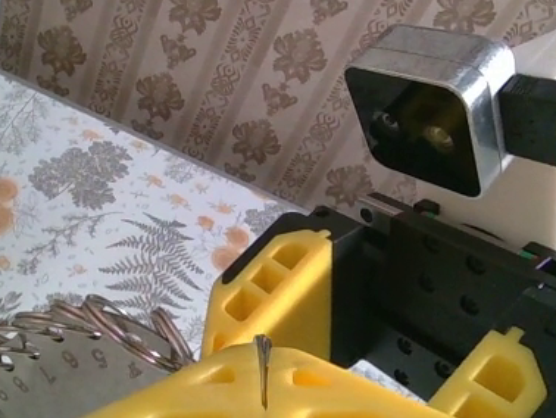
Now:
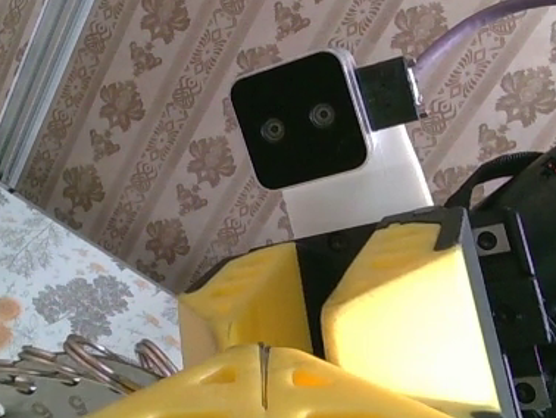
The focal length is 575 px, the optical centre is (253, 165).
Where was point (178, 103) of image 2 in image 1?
out of view
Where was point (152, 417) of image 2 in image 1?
on the gripper
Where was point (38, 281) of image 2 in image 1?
[31, 157]
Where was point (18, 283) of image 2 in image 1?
[10, 161]
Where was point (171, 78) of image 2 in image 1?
out of view
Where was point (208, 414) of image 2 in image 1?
on the gripper
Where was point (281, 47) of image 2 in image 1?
out of view
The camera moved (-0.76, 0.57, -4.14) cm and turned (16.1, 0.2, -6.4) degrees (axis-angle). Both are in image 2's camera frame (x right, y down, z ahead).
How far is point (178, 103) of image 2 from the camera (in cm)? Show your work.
In image 1: out of view, so can't triangulate
Estimated depth ≈ 74.6 cm
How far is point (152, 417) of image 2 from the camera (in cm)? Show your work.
In image 1: it moves with the camera, so can't triangulate
Estimated depth ≈ 7.1 cm
